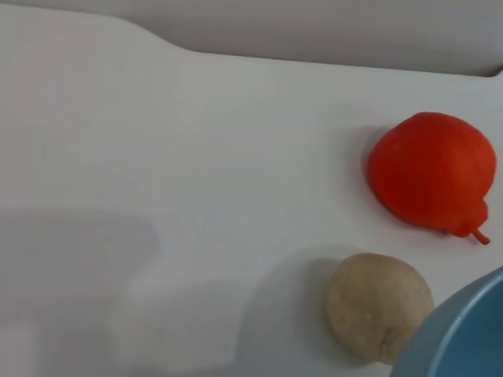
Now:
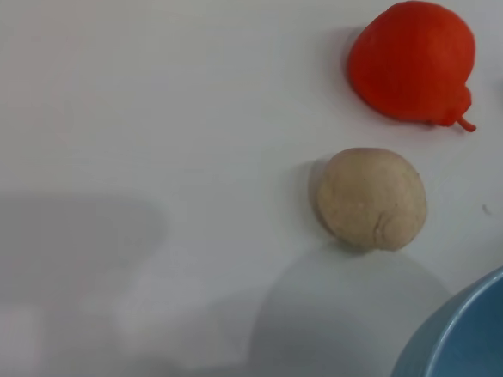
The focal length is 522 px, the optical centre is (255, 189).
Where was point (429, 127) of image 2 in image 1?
[443, 235]
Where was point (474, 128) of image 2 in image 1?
[488, 241]
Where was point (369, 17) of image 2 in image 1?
[393, 118]
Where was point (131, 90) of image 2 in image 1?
[154, 169]
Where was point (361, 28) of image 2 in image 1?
[385, 130]
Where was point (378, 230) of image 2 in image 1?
[384, 345]
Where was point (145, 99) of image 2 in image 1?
[166, 179]
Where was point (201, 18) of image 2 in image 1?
[231, 103]
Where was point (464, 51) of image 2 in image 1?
[485, 169]
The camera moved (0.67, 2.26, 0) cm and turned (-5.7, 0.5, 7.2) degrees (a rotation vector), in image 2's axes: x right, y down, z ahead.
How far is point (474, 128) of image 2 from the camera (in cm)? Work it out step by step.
Same point in image 1: (488, 241)
Lens distortion: small
With the camera's turn undone = (488, 241) rotated by (5.7, -0.5, -7.2) degrees = (483, 160)
Parallax in y = 160 - 128 = 32 px
Pixels from centre = 160 - 189 = -29 px
Depth = (focal length * move down - pixels from centre * move ahead) / parallax = (522 * 2.26 - (-29) * 0) / 32 = (1179.72 - 0) / 32 = 1179.72 / 32 = 36.9 cm
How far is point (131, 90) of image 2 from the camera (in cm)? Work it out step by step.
Same point in image 1: (154, 169)
Lens distortion: small
With the camera's turn undone = (154, 169) rotated by (5.7, -0.5, -7.2) degrees = (143, 130)
Parallax in y = 130 - 90 = 40 px
Pixels from centre = 130 - 189 = -59 px
Depth = (focal length * move down - pixels from centre * move ahead) / parallax = (522 * 2.26 - (-59) * 0) / 40 = (1179.72 - 0) / 40 = 1179.72 / 40 = 29.5 cm
